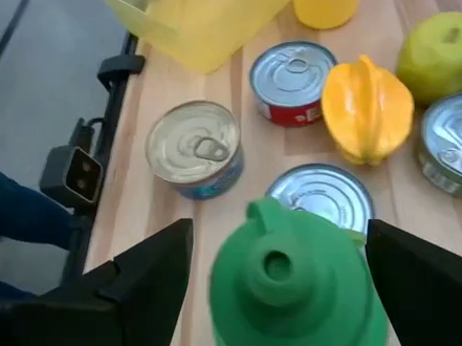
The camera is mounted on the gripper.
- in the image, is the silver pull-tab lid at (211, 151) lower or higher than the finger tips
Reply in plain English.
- The silver pull-tab lid at (211, 151) is higher in the image.
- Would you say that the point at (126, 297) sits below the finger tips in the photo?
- Yes.
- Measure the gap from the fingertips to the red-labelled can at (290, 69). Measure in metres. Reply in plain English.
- Straight-line range from the fingertips to the red-labelled can at (290, 69): 0.260 metres.
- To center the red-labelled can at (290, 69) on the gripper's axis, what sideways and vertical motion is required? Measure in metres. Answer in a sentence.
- To center the red-labelled can at (290, 69) on the tool axis, the gripper moves 0.032 metres to the right and 0.035 metres up.
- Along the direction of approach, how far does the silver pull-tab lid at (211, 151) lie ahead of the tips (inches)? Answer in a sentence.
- Looking down the gripper's axis, the fingertips are behind the silver pull-tab lid at (211, 151) by 7.4 inches.
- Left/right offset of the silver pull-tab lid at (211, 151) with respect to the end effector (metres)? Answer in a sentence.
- The lateral offset of the silver pull-tab lid at (211, 151) from the gripper fingertips is 0.042 metres to the left.
